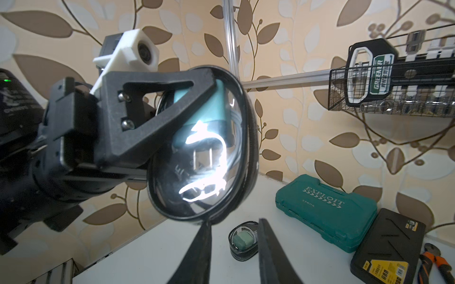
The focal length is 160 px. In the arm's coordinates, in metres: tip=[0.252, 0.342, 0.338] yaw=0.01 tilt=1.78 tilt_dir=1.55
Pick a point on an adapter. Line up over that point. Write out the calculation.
Adapter: at (212, 108)
Where the gripper would land: (232, 229)
Gap right in the picture: about -0.006 m
Gap up in the picture: about 0.036 m
Picture right, in the arm's axes = (cos(yaw), sin(yaw)) = (cos(0.01), sin(0.01)) = (1.000, 0.010)
Picture up, in the arm's axes = (-sin(yaw), cos(yaw)) = (-0.010, 1.000)
Move = gap right * picture right + gap up * picture up = -0.006 * (1.000, 0.010) + 0.036 * (-0.010, 1.000) = (-0.006, 0.036) m
New position = tip + move = (0.252, 0.342) + (-0.006, 0.036) = (0.246, 0.378) m
Length of the move = sqrt((-0.006)^2 + 0.036^2) = 0.036 m
Lined up already (within 0.02 m)? 0.036 >= 0.02, so no
